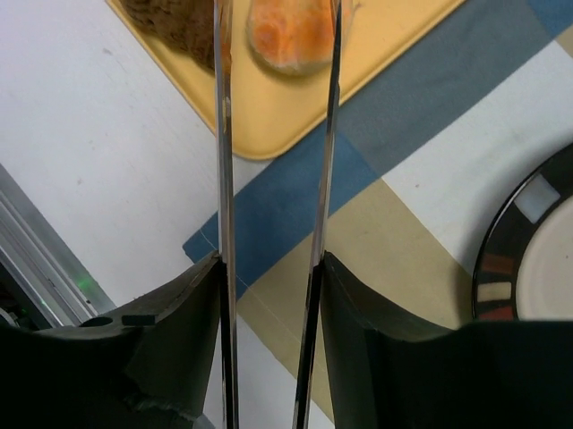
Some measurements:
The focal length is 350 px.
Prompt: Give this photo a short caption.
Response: Gripper above a yellow tray

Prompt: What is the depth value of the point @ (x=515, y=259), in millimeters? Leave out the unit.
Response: 230

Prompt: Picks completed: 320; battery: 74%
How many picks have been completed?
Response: 320 picks have been completed.

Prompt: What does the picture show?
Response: A two-fingered gripper reaches over a yellow tray holding a brown item and an orange-pink round item, with a colour-blocked cloth and a dark-rimmed round dish nearby.

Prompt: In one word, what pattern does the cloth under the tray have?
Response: Checkered

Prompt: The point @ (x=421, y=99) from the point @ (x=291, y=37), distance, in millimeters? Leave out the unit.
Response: 97

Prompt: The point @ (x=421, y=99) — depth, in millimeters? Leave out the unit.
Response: 238

